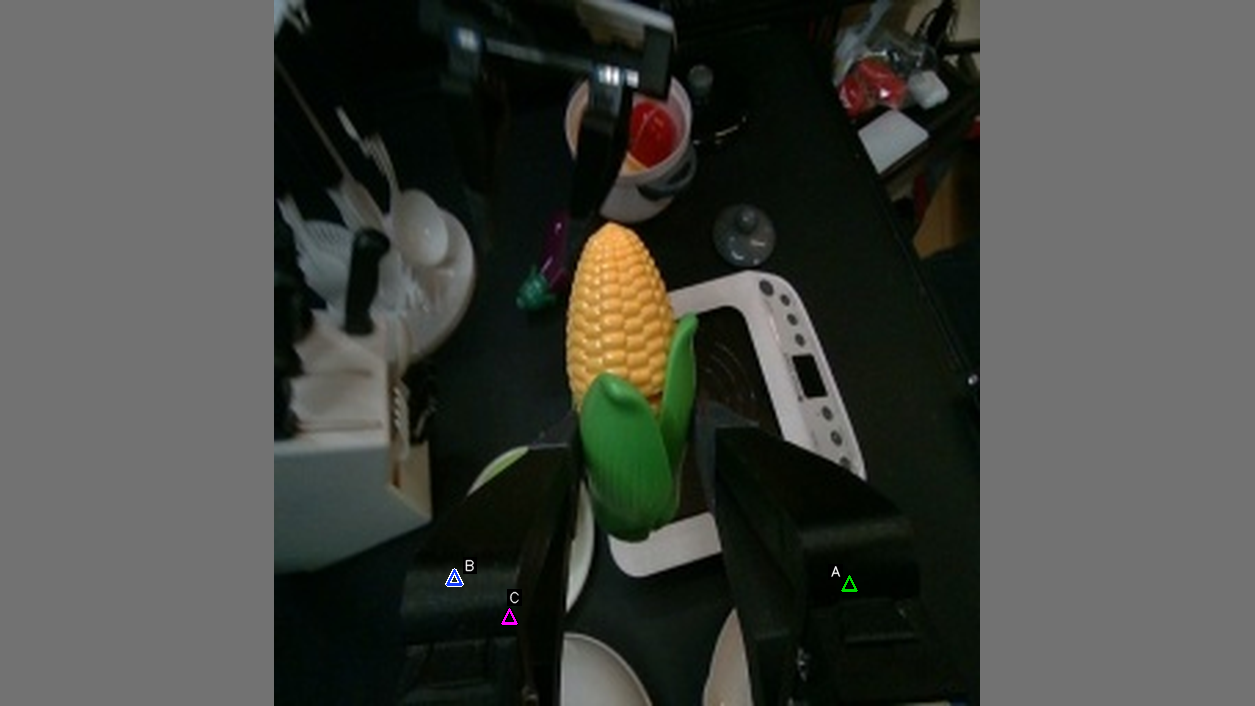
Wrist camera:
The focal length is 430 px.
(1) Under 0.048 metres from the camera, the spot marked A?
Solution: Nope
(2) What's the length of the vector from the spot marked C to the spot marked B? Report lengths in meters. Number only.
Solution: 0.010
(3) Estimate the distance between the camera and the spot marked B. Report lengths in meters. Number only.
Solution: 0.071
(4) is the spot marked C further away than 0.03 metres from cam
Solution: Yep
